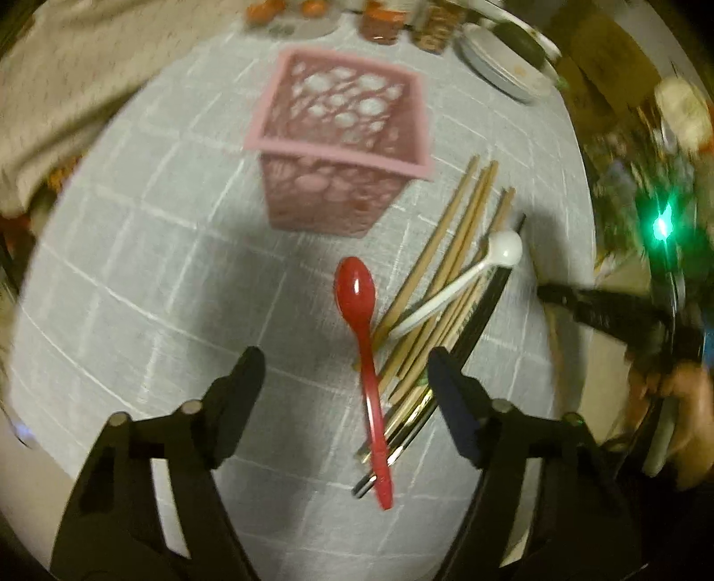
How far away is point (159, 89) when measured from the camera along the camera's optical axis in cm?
20.7

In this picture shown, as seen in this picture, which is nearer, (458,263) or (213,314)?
(213,314)

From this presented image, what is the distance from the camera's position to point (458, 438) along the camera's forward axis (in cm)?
7.3

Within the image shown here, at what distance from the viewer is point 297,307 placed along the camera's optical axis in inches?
7.58

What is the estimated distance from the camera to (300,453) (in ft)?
0.558

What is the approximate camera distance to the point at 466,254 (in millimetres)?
221

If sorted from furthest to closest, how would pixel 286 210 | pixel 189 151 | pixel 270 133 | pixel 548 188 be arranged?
1. pixel 548 188
2. pixel 189 151
3. pixel 286 210
4. pixel 270 133

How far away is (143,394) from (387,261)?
0.221 meters

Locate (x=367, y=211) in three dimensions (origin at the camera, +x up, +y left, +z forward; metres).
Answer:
(0.043, -0.013, 0.164)

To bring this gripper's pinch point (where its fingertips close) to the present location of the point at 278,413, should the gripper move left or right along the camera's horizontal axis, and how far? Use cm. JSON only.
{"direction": "left", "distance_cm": 4.8}

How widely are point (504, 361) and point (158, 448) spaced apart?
25.7 centimetres

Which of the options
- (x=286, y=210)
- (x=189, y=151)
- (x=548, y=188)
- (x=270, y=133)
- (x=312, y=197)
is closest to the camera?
(x=270, y=133)

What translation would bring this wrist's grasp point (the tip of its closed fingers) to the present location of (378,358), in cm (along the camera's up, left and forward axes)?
(-2.1, -2.4, 6.5)

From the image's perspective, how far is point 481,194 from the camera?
240 mm

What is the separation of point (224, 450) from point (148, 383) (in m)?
0.151

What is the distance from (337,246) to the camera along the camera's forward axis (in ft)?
0.680

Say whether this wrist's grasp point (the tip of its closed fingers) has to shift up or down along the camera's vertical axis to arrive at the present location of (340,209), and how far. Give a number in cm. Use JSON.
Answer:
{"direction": "up", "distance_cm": 7.9}

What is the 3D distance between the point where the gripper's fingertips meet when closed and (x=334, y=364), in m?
0.064

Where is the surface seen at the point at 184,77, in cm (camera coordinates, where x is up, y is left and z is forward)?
(24.6, 19.4, 21.5)

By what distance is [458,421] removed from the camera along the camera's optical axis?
0.075m

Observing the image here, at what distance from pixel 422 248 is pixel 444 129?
0.153 m

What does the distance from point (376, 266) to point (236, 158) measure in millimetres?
151

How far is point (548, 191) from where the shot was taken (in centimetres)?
27.5

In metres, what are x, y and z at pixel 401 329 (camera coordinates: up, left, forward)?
(-0.034, -0.040, 0.191)

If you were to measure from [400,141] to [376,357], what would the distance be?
0.477 feet

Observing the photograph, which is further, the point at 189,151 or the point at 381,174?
the point at 189,151

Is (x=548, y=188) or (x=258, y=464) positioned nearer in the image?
(x=258, y=464)
